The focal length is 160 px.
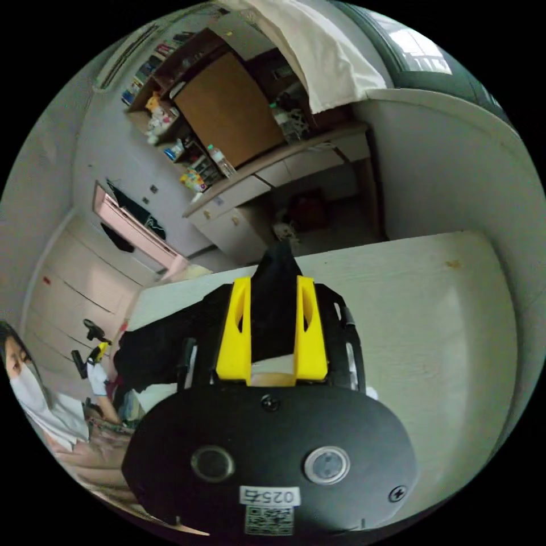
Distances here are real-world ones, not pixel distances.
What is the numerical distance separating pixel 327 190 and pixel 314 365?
5.262 feet

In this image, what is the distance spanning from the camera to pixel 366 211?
3.841 feet

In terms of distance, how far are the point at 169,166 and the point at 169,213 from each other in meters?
0.683

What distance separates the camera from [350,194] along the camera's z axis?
1.318 m

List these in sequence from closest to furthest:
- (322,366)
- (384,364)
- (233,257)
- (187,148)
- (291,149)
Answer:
(322,366), (384,364), (291,149), (187,148), (233,257)

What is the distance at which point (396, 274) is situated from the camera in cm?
19.1

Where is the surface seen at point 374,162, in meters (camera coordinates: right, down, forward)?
(0.530, -0.615, 0.625)

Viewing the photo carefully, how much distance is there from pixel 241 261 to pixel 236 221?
50.9 centimetres

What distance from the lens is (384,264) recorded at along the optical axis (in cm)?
20.9

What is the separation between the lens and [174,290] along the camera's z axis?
0.522 meters

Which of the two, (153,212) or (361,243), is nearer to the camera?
(361,243)

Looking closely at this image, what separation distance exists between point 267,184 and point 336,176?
751 mm

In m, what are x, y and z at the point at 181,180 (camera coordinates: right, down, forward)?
(-0.812, -0.851, 1.097)

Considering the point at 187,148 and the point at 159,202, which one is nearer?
the point at 187,148

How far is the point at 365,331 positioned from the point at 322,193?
1.490 meters

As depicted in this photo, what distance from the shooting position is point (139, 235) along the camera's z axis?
2335 millimetres

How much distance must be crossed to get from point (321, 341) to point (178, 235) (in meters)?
2.546

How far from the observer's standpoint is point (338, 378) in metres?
0.057

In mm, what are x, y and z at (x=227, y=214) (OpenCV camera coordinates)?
(-354, -471, 1092)

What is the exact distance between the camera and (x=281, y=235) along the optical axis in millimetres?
1425

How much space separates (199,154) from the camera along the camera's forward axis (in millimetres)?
1026

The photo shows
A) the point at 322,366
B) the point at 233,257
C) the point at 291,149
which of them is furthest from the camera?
the point at 233,257

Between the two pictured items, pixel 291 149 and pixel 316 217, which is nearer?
pixel 291 149
